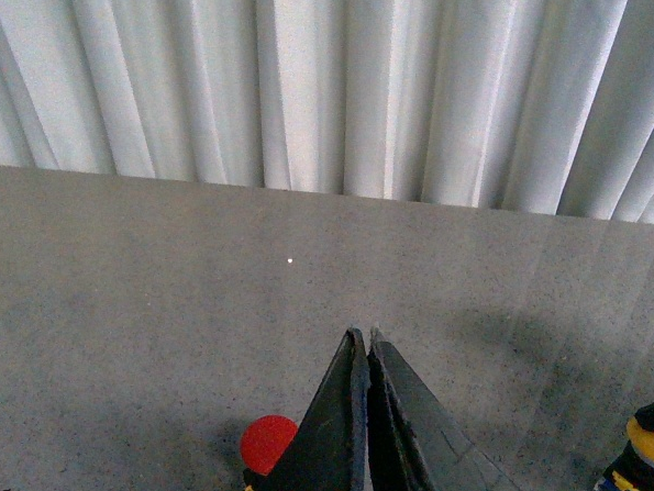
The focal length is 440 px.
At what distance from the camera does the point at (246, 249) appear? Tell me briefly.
The depth is 595 millimetres.

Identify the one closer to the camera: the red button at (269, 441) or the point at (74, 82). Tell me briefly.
The red button at (269, 441) is nearer the lens.

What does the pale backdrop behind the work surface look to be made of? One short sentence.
It looks like fabric hanging in vertical folds.

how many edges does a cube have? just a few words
Twelve edges

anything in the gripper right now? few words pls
Nothing that I can see

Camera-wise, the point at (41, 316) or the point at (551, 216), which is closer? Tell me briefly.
The point at (41, 316) is nearer.

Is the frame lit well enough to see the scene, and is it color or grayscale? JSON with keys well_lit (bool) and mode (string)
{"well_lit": true, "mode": "color"}

